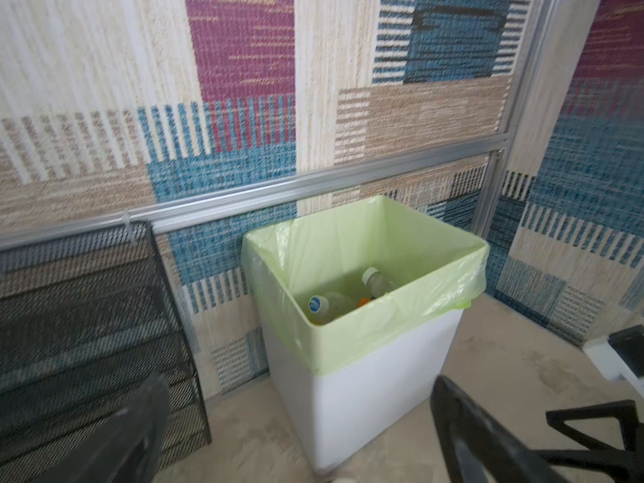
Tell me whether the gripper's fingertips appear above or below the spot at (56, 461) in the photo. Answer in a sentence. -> In the photo, the gripper's fingertips are above the spot at (56, 461).
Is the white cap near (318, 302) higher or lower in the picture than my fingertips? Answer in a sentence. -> In the picture, the white cap near (318, 302) appears higher than the fingertips.
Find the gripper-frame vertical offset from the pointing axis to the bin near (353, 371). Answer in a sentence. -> The gripper's vertical error to the bin near (353, 371), expressed in its own frame, is 7.6 in down.
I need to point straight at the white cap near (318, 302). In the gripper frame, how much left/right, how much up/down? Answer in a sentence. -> The gripper should go 1.5 in right and 9.2 in down.
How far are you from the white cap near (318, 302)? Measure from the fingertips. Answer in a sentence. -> It's 15.6 in.
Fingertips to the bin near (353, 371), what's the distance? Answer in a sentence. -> The bin is 10.2 in away.
